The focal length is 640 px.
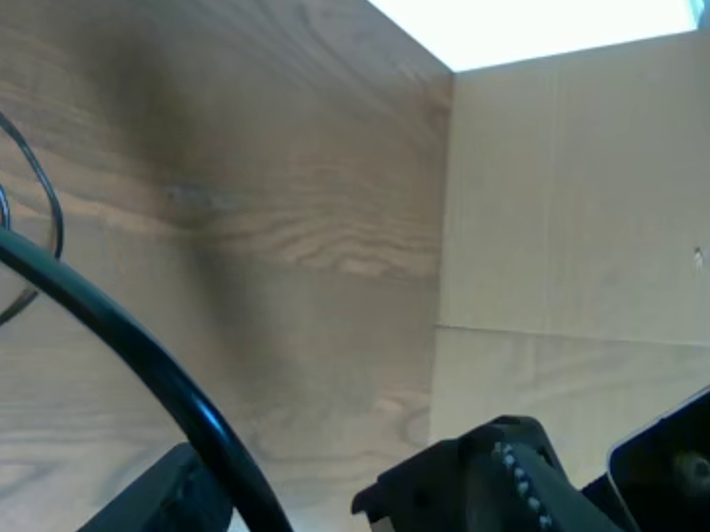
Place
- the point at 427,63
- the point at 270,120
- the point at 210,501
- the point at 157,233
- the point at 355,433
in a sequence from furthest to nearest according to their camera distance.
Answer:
the point at 427,63
the point at 355,433
the point at 270,120
the point at 157,233
the point at 210,501

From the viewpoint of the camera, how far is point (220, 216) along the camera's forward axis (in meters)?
0.61

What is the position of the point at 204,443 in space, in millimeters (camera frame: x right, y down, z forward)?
(-22, 26, 93)

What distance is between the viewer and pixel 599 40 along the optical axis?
0.88m

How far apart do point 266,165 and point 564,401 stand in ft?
1.72

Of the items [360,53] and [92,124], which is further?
[360,53]

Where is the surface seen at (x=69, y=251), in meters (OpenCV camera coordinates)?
(-0.216, -0.011, 0.479)

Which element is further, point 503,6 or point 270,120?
point 503,6

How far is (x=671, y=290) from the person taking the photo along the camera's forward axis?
81.5 cm

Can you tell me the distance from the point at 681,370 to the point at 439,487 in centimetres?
74.4

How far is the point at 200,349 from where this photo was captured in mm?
591

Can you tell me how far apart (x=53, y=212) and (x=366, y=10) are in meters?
0.51

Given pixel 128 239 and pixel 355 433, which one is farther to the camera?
pixel 355 433

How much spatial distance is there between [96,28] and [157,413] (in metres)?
0.32

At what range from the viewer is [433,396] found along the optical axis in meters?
0.99

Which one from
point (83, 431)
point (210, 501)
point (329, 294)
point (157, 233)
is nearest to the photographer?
point (210, 501)

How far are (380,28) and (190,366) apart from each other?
51.7 cm

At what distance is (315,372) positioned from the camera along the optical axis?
74.0cm

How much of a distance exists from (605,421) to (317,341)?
40.8cm

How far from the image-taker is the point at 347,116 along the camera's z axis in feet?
2.56

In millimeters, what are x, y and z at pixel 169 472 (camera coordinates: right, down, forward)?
(-24, 27, 82)

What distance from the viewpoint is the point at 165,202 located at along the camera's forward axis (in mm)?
554

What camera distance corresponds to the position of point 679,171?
823 mm
